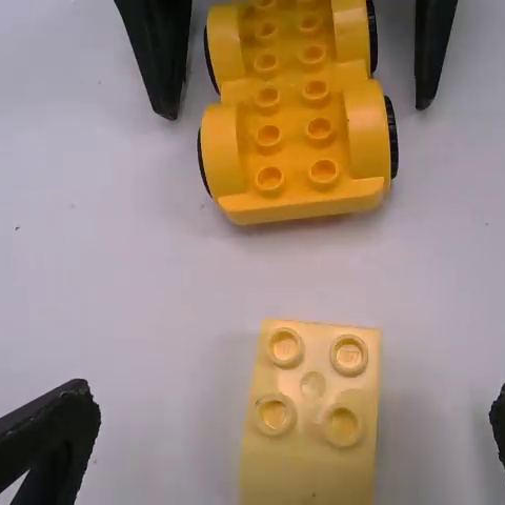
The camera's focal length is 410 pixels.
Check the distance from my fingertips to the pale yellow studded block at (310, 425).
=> 8 mm
